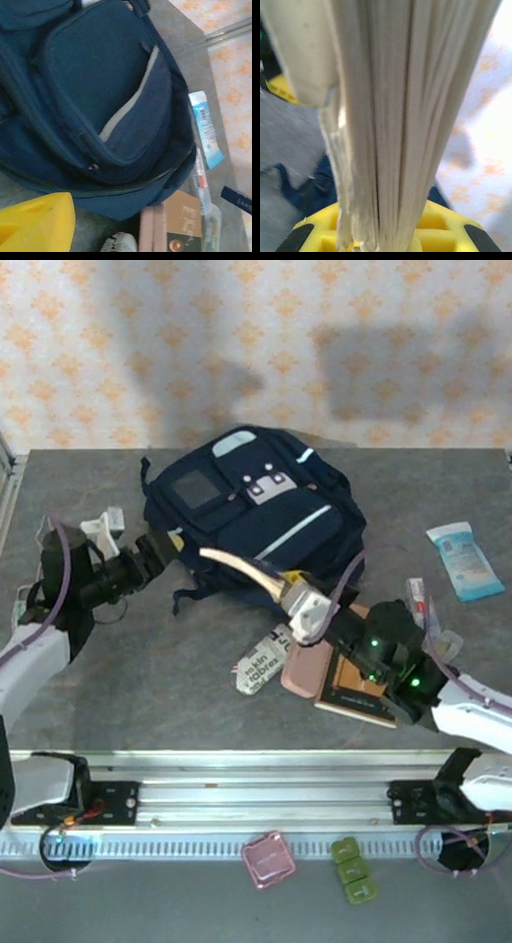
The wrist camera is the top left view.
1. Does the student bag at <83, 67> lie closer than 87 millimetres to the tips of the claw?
no
